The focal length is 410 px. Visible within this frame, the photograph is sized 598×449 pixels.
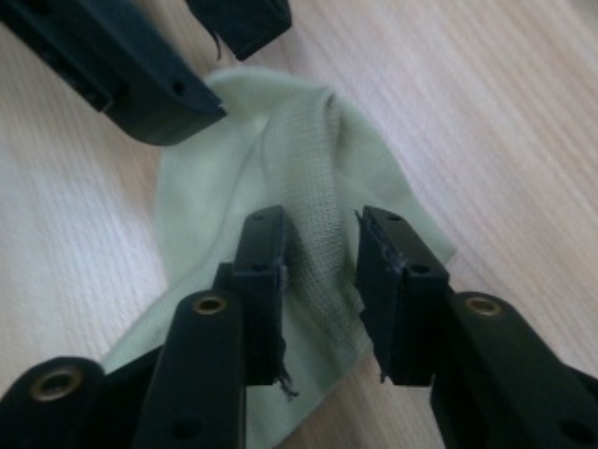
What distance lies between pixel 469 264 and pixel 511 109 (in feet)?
0.182

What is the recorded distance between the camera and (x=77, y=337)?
109 mm

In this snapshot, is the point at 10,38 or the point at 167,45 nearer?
the point at 167,45

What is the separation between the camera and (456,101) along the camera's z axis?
0.445 feet

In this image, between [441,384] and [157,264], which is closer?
[441,384]

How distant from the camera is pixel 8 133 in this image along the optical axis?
0.124 meters

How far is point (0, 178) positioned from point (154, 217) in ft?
0.167

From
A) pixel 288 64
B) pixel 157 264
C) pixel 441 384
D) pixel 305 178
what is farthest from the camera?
pixel 288 64

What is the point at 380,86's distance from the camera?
0.445 ft

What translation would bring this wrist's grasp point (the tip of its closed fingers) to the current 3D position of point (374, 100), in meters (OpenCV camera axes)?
(0.021, -0.047, 0.022)

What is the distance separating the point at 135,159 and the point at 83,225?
0.025 m

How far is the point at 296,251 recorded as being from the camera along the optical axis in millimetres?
90

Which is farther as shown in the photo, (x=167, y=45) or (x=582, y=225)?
(x=582, y=225)

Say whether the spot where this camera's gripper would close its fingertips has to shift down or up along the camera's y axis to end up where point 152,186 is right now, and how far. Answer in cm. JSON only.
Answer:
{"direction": "up", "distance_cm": 1.8}

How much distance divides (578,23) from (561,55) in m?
0.016

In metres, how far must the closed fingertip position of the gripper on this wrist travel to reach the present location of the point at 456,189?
0.050

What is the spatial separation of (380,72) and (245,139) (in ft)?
0.192

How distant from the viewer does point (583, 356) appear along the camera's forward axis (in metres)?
0.116

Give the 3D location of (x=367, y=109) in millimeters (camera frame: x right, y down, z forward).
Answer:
(22, -37, 133)

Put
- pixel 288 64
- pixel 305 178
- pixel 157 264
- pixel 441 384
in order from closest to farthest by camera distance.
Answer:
pixel 441 384, pixel 305 178, pixel 157 264, pixel 288 64

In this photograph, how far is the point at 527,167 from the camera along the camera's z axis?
13.0 centimetres

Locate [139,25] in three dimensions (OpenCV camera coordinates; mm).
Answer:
(-31, -38, 76)

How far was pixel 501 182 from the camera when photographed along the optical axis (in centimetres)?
12.9

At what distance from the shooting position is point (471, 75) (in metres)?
0.139

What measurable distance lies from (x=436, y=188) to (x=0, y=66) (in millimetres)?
147

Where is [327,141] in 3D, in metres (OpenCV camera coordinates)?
(0.006, -0.019, 0.091)

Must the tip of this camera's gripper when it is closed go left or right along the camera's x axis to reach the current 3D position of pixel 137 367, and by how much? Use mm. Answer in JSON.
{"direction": "left", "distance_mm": 28}
